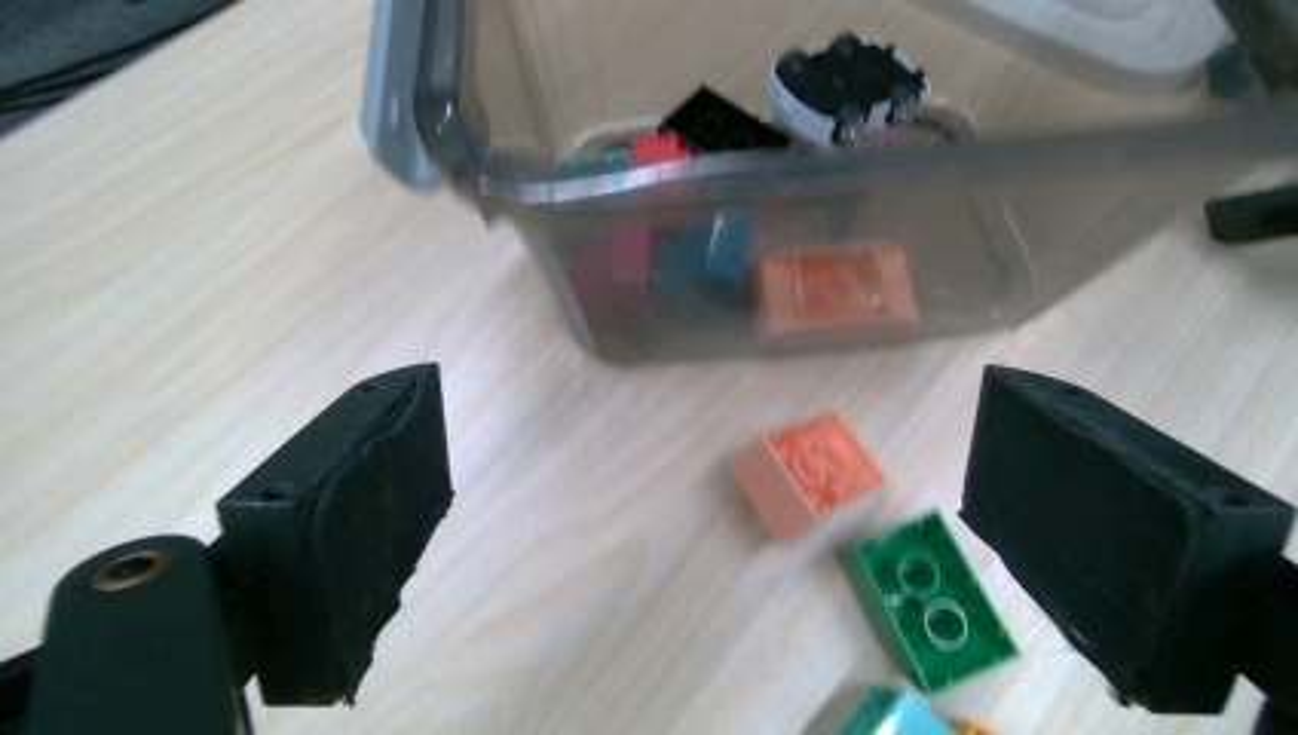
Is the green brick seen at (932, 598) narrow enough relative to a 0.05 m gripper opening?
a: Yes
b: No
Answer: a: Yes
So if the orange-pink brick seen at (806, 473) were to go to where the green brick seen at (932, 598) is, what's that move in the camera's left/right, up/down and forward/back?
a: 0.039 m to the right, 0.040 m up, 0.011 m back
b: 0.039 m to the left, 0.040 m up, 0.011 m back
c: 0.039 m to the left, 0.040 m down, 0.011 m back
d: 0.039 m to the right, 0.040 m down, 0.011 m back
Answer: d: 0.039 m to the right, 0.040 m down, 0.011 m back
